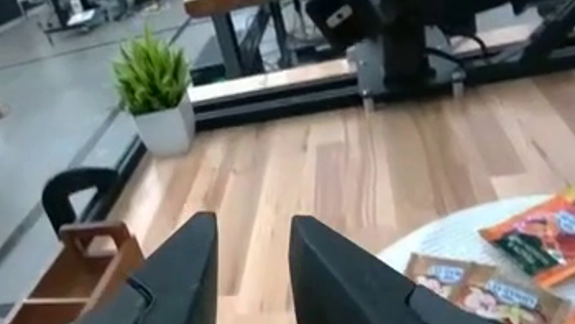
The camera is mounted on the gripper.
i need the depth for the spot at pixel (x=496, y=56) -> about 0.69 m
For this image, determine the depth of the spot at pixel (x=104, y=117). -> about 3.31 m
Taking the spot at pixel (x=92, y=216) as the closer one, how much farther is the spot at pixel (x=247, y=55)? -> about 1.29 m
